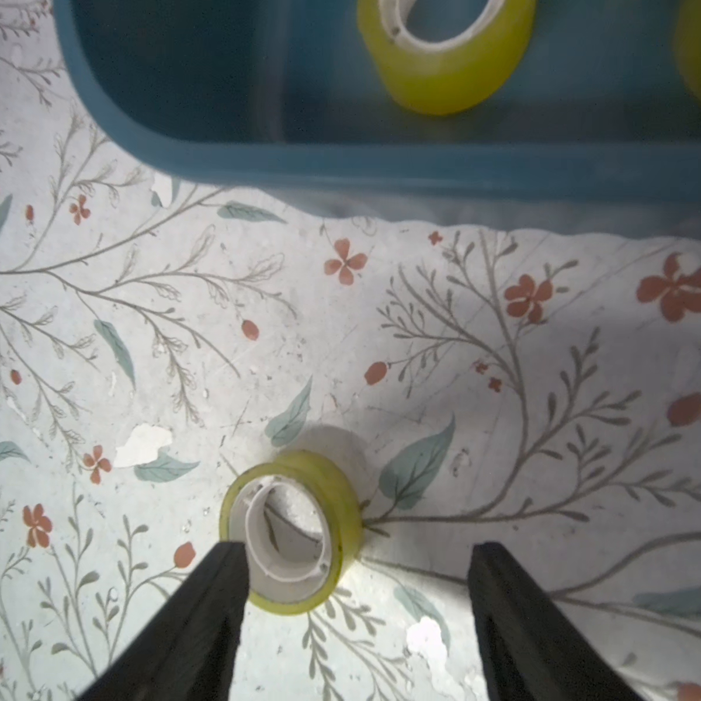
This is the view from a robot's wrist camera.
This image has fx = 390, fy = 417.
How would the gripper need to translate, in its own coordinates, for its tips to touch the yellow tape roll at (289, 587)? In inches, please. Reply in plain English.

0.9 inches to the left, 1.4 inches down and 0.7 inches forward in the gripper frame.

